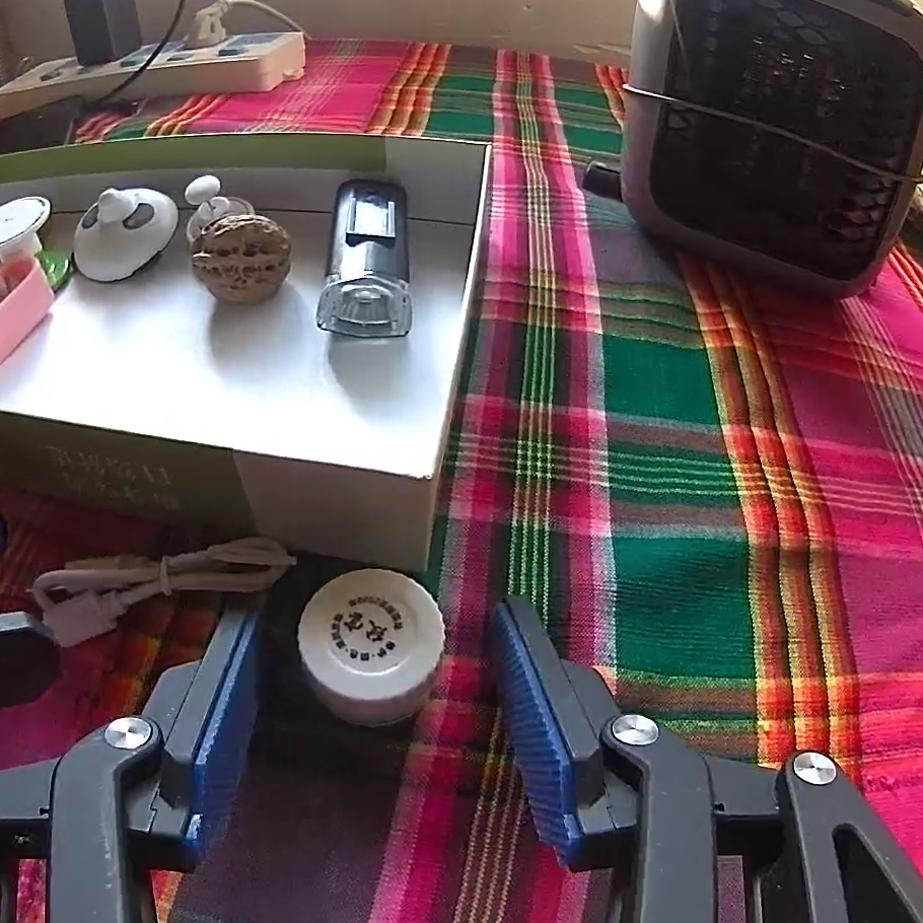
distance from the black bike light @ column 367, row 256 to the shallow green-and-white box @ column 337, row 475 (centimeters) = 9
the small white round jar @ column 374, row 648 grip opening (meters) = 0.03
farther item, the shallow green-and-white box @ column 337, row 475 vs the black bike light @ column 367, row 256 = black bike light
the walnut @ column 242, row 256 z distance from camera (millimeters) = 180
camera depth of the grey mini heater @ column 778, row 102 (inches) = 6
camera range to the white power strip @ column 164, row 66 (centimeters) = 34
